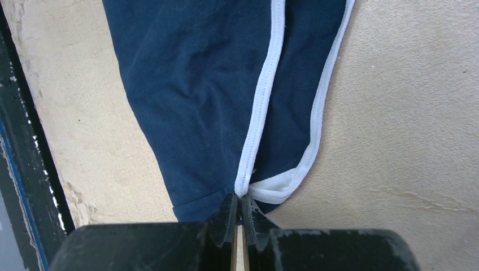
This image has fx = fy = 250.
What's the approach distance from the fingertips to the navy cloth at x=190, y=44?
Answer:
About 0.064 m
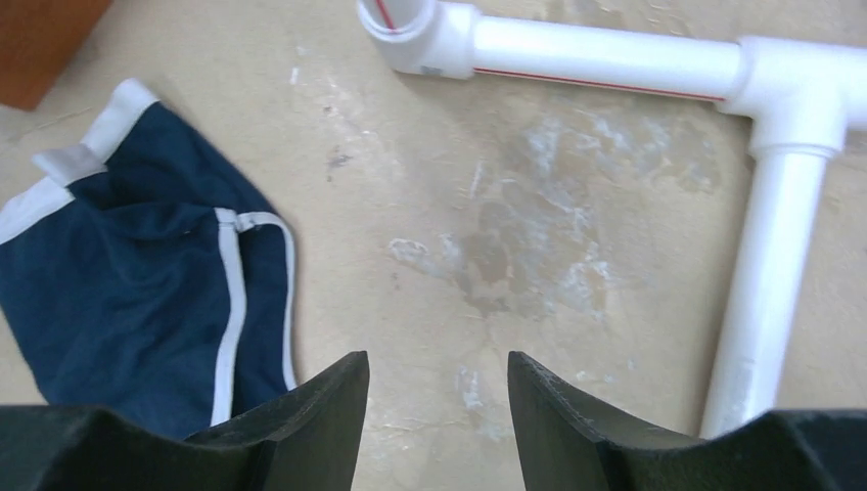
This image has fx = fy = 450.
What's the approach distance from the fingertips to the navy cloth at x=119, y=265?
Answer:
About 0.086 m
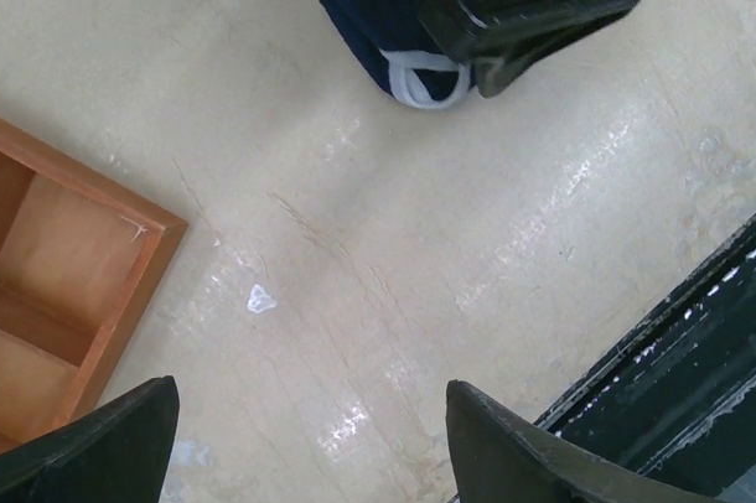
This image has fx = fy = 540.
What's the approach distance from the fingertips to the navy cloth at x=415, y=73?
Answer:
About 0.200 m
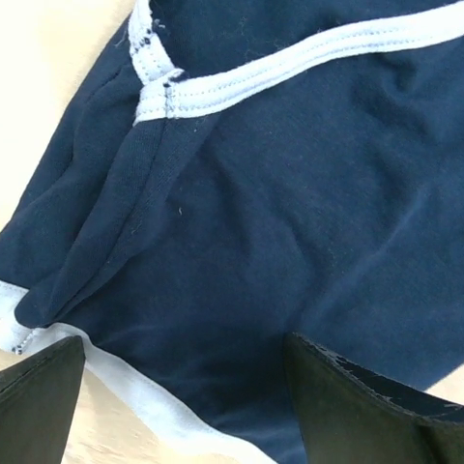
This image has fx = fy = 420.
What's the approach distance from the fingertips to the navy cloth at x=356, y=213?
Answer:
About 0.018 m
